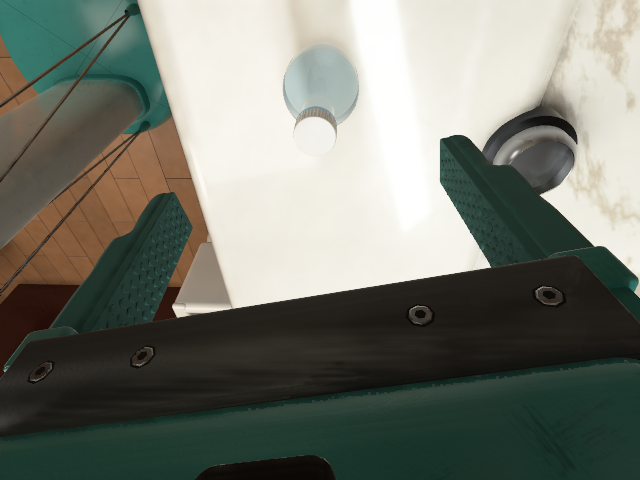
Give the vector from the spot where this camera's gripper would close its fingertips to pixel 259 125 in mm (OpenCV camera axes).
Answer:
(-62, -105, 245)

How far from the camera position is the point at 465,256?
1.690 ft

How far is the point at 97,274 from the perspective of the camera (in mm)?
112

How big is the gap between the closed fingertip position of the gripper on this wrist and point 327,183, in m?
0.30

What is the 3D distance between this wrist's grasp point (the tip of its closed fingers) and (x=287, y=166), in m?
0.29

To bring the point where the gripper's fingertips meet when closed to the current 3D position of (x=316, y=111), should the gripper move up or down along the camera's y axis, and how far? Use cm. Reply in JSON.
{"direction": "up", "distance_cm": 7.6}

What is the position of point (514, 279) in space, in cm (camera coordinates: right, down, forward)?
(3.4, 0.7, 6.2)

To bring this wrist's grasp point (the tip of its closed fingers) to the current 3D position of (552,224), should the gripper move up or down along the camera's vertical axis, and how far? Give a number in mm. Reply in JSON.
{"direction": "down", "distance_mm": 19}

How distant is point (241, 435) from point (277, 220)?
44.3 cm

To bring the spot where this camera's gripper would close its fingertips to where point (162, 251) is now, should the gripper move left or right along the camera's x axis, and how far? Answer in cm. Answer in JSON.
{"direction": "left", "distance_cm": 5.4}

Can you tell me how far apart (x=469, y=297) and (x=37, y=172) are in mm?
919

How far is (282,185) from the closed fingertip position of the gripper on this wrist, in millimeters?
303

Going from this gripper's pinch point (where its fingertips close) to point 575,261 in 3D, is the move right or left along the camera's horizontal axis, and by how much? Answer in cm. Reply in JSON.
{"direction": "right", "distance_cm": 5.0}

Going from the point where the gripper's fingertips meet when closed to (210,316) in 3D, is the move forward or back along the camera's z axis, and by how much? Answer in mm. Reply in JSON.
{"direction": "back", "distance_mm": 82}

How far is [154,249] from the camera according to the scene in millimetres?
127

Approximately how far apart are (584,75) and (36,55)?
1.38 meters

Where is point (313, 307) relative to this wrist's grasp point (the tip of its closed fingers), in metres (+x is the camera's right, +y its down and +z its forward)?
(0.004, 0.036, -0.085)

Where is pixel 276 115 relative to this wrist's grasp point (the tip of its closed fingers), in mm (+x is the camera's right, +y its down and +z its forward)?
(-42, -114, 237)

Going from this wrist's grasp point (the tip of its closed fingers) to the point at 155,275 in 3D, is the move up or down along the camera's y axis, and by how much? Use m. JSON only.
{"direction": "down", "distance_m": 0.036}

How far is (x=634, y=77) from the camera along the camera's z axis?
14.32 inches
